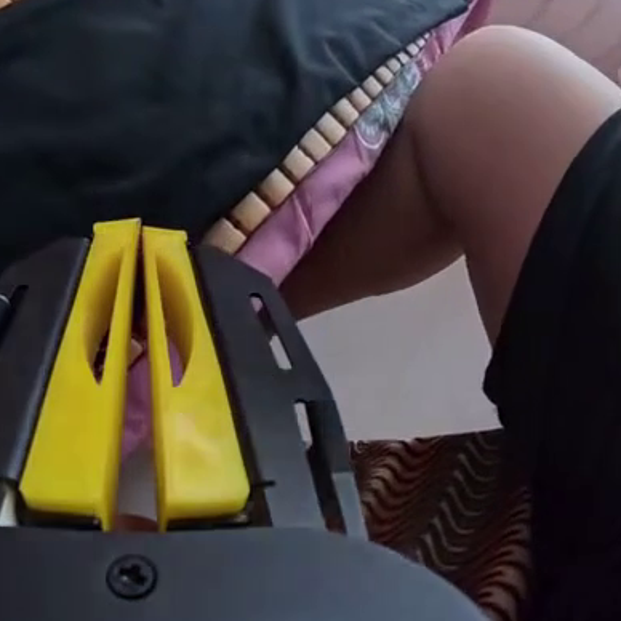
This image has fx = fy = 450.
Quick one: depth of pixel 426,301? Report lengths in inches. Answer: 57.9 in
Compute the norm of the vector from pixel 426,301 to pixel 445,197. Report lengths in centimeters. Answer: 109.0 cm
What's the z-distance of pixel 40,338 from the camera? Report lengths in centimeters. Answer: 7.5 cm
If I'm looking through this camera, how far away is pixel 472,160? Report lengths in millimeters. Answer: 372 mm
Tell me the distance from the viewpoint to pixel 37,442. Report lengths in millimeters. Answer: 62 mm
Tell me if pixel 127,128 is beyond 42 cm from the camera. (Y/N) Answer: N
